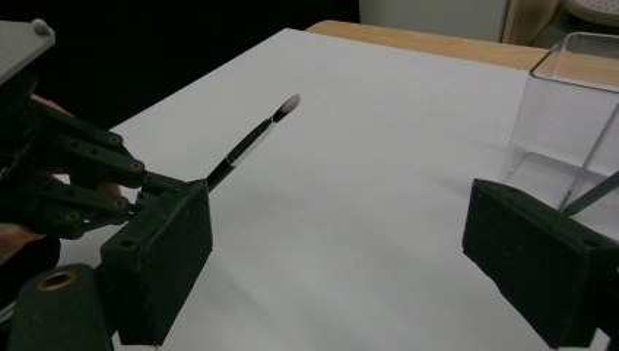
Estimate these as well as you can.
Looking at this photo, would you say the spot at pixel column 359, row 202 is nearer to the camera than the spot at pixel column 130, row 214?
no
How far into the scene is the spot at pixel column 154, row 331, counting from the camera?
about 2.5 in
Can you tell me whether the spot at pixel column 412, row 88 or the spot at pixel column 219, row 313 is closer to the camera?
the spot at pixel column 219, row 313
Let me know whether the spot at pixel column 434, row 199 is farther from the camera than 7 in.
yes
